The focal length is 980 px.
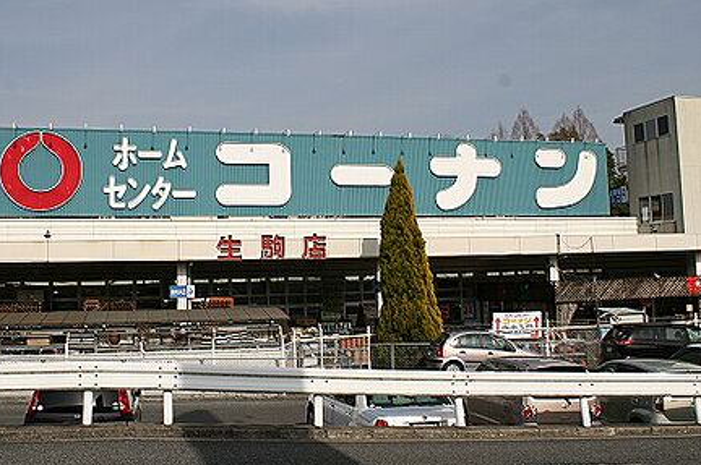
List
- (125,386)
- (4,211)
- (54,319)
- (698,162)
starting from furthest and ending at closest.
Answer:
(698,162) → (4,211) → (54,319) → (125,386)

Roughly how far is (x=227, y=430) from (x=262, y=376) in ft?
2.62

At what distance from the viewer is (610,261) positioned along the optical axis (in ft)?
149

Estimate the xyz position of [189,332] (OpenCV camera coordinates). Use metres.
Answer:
(-5.13, 3.19, 31.24)

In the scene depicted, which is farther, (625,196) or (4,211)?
(625,196)

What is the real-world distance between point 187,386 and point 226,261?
23.6 metres

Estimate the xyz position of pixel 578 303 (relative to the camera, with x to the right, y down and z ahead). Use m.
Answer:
(8.99, 2.81, 38.90)

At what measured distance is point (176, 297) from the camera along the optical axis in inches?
1348

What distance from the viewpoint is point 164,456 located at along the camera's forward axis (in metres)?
10.9

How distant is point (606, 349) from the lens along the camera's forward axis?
2719 centimetres

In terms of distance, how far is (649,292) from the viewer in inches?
1498

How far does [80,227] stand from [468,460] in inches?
1076

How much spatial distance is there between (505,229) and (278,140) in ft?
32.6

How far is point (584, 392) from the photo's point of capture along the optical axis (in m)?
13.4

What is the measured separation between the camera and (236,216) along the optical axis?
125 feet

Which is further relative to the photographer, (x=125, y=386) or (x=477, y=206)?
(x=477, y=206)

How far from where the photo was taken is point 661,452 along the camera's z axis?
11.8 m

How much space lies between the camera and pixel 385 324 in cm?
3048

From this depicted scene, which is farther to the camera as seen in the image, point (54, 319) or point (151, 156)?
point (151, 156)

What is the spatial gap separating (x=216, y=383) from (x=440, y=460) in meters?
3.35

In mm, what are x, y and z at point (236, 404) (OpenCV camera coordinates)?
(-2712, 4073, 23364)

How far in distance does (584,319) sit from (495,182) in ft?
22.2

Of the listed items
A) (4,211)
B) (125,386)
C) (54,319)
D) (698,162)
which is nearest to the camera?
(125,386)
